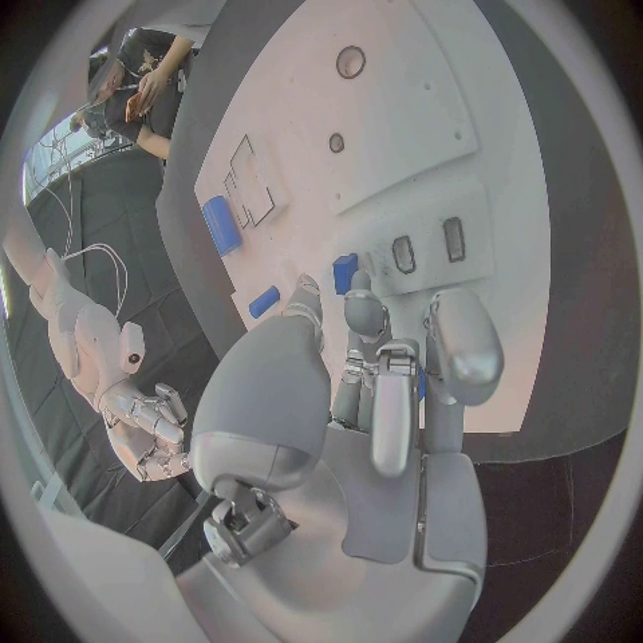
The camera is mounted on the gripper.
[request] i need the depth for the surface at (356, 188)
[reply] 12.0 centimeters
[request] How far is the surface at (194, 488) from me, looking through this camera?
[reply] 73.6 centimeters
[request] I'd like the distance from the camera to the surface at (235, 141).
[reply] 15.6 centimeters
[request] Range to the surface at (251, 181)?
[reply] 15.4 centimeters
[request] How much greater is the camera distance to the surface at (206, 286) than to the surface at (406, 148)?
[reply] 27.4 centimeters
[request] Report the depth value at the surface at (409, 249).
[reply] 11.8 centimeters
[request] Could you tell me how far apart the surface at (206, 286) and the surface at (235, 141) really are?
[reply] 28.3 centimeters
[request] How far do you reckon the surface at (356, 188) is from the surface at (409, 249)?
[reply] 5.3 centimeters
